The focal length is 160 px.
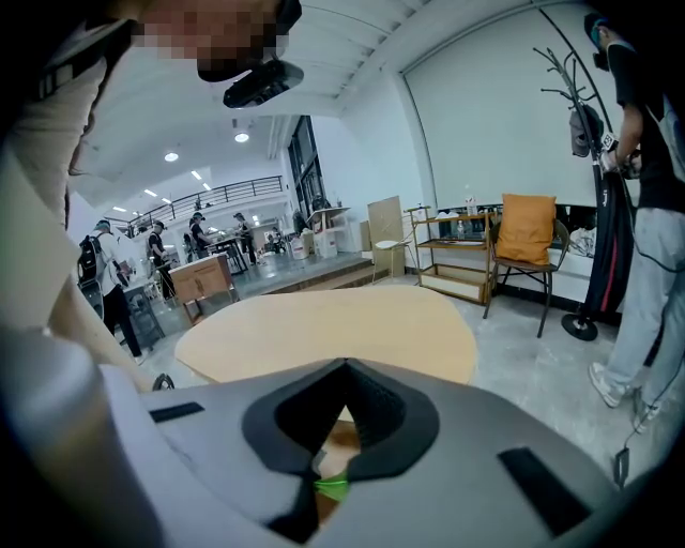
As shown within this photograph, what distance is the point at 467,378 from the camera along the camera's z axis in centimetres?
19.3

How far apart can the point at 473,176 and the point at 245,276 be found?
3456mm

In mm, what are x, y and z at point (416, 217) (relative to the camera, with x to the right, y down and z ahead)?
(655, -560, 1362)

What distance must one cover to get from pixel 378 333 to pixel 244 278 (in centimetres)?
269.7

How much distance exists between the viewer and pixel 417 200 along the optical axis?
5.136 feet

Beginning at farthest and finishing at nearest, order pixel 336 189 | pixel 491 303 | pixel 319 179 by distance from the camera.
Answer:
pixel 319 179 → pixel 336 189 → pixel 491 303

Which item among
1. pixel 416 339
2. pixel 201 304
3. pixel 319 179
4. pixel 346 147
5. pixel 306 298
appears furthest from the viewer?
pixel 319 179

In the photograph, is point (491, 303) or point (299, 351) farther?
point (491, 303)

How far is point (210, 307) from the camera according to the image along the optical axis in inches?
66.75

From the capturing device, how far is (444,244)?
48.16 inches

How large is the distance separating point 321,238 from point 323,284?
1.046 meters

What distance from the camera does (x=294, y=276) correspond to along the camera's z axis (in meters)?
2.149

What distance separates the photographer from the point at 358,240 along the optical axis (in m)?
2.657

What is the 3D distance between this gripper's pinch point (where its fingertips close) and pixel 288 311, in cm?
49.6

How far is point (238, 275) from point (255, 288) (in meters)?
1.337

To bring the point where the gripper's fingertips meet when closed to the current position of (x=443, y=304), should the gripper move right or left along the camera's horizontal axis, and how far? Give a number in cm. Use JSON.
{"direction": "right", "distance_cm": 28.1}

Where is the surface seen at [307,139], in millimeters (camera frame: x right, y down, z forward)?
(-1126, -4162, 3894)

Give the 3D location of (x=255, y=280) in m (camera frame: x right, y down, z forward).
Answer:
(-1.276, 0.031, 2.117)

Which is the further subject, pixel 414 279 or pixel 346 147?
pixel 346 147

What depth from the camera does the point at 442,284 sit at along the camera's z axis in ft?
4.259

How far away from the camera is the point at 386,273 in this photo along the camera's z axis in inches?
82.73

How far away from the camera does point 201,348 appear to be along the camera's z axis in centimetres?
39.4

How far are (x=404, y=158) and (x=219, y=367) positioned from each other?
218.7cm

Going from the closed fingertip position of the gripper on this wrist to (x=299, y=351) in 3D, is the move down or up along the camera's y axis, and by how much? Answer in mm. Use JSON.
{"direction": "down", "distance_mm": 115}

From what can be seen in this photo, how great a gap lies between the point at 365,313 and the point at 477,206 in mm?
1606

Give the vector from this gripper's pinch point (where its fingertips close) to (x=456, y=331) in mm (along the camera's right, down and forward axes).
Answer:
(246, 60, 194)
